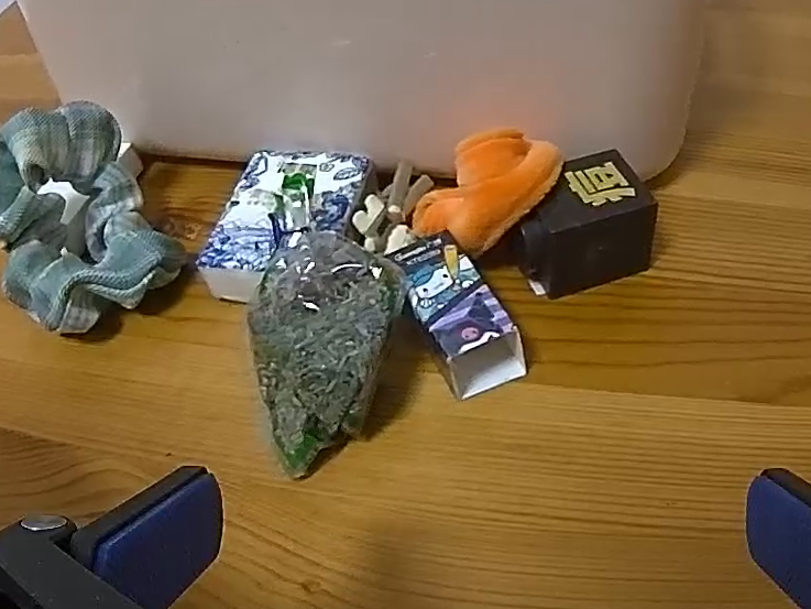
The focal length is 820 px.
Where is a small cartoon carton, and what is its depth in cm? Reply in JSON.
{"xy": [463, 312], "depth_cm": 24.8}
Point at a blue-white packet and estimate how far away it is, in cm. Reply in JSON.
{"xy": [282, 224], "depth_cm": 27.6}
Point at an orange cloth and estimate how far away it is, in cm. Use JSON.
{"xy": [496, 185], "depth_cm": 26.0}
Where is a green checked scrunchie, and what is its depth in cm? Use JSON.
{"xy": [73, 224], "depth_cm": 27.6}
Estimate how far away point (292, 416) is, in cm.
23.4
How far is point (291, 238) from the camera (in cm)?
26.1
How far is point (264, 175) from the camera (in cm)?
29.7
